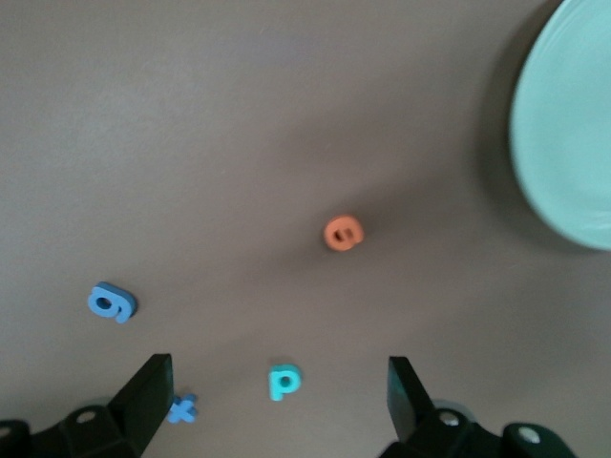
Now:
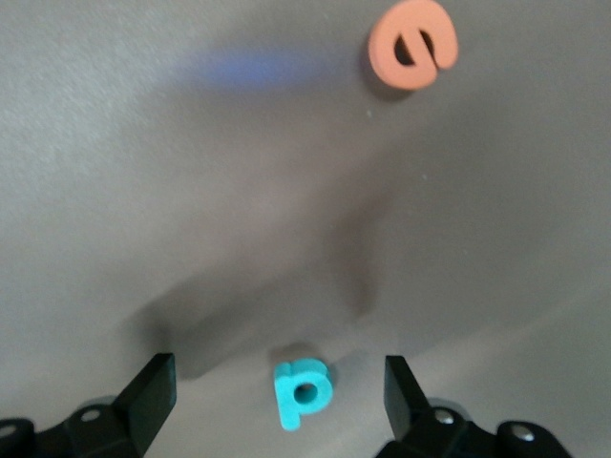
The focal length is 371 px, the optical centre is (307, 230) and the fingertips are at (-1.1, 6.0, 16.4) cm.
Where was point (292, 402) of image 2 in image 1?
[278, 385]
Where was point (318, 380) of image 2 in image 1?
[292, 375]
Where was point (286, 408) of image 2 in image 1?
[275, 389]
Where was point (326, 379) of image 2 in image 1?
[297, 375]
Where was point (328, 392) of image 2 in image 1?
[298, 382]
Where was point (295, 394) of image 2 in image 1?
[279, 381]
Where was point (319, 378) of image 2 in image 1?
[293, 374]
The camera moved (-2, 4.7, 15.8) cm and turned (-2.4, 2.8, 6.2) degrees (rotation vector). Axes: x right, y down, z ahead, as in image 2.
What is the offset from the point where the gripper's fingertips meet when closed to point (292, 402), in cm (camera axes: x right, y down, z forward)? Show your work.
Same point in image 1: (278, 385)
Lens distortion: small
Corrected for the turn = (278, 385) rotated by (2.4, -2.8, -6.2) degrees = (276, 371)
Parallax in y = 371 − 402 = -31 px
Pixels from centre = 371 − 230 = 141 px
Depth = (focal length × move down − pixels from centre × move ahead) / parallax = (371 × 4.7 − 141 × 15.8) / (-31) = (1743.7 − 2227.8) / (-31) = -484.1 / (-31) = 15.6 cm
Right of the camera = (x − centre x) × depth / focal length = (292 − 307) × 15.6 / 371 = -0.6 cm
Down from the camera = (y − centre y) × depth / focal length = (402 − 230) × 15.6 / 371 = 7.2 cm
From the fingertips = (right, down, depth) − fingertips = (-0.6, 7.2, 15.6) − (-1.1, 6.0, 16.4) = (0.5, 1.2, -0.8) cm
Would closing now pinch that exact spot? maybe
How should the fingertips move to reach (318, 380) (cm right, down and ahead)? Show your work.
Same point in image 1: (292, 375)
Lens distortion: small
Corrected for the turn = (292, 375) rotated by (2.4, -2.8, -6.2) degrees = (289, 359)
Parallax in x = 289 − 318 = -29 px
Pixels from centre = 289 − 307 = -18 px
Depth = (focal length × move right − pixels from centre × move ahead) / parallax = (371 × (-2) − (-18) × 15.8) / (-29) = (-742 − (-284.4)) / (-29) = -457.6 / (-29) = 15.8 cm
Right of the camera = (x − centre x) × depth / focal length = (318 − 307) × 15.8 / 371 = 0.5 cm
Down from the camera = (y − centre y) × depth / focal length = (380 − 230) × 15.8 / 371 = 6.4 cm
From the fingertips = (right, down, depth) − fingertips = (0.5, 6.4, 15.8) − (-1.1, 6.0, 16.4) = (1.6, 0.4, -0.6) cm
Would closing now pinch that exact spot? yes
